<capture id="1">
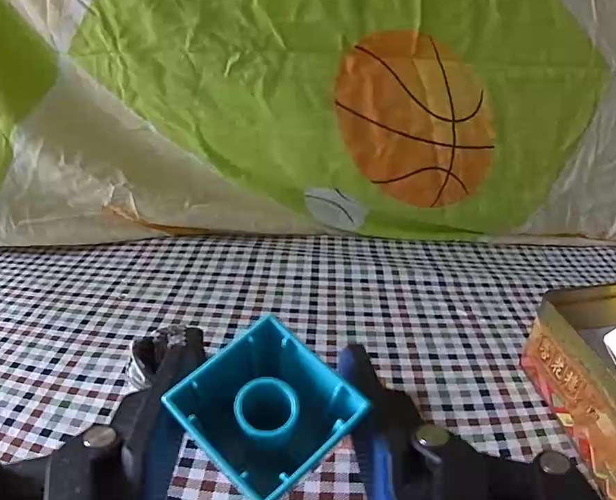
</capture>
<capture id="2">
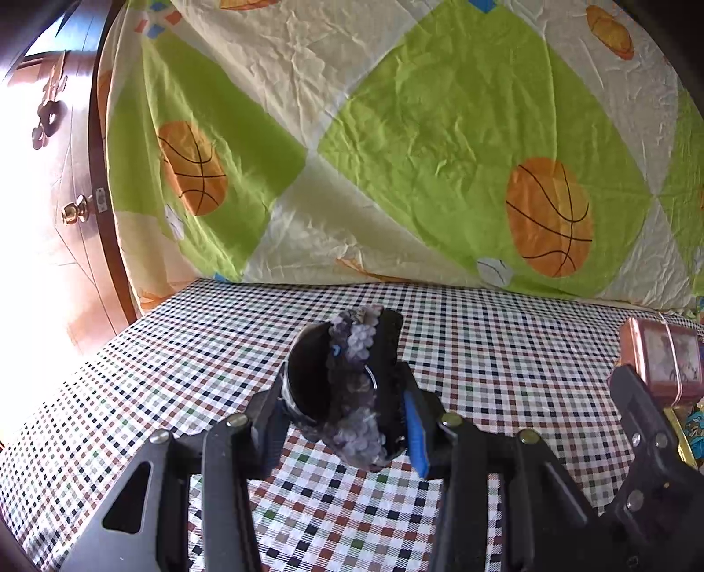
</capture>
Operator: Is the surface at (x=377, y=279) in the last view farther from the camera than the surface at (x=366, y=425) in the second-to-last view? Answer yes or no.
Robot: Yes.
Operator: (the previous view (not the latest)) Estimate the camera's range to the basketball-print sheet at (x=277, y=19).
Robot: Around 30.3 centimetres.
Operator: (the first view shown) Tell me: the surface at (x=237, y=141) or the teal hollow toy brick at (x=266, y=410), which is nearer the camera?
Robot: The teal hollow toy brick at (x=266, y=410).
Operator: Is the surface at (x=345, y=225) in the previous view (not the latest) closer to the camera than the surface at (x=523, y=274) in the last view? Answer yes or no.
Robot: No.
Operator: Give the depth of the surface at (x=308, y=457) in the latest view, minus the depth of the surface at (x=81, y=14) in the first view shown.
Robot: -12.1 centimetres.
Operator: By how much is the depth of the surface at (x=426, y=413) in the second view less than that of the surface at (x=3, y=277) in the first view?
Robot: 25.0 centimetres.
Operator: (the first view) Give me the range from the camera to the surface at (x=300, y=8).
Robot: Around 30.0 centimetres.
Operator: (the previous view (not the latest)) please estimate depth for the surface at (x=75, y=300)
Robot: Around 30.8 centimetres.
